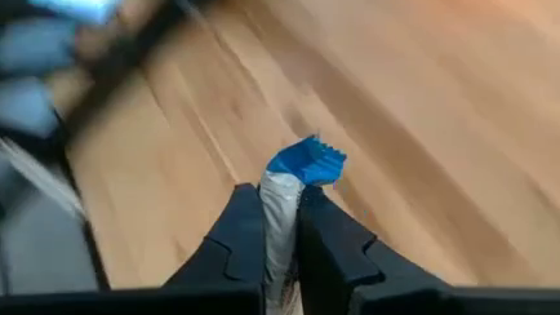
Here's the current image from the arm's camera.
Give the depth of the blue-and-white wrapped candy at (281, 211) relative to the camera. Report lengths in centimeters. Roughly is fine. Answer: Approximately 9 cm
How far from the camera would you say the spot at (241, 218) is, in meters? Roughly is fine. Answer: Approximately 0.08 m
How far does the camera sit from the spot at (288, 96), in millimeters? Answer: Approximately 471 mm
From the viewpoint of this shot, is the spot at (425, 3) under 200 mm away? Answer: No
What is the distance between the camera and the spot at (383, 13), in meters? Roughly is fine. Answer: Approximately 0.43 m
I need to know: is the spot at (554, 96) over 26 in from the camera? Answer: No
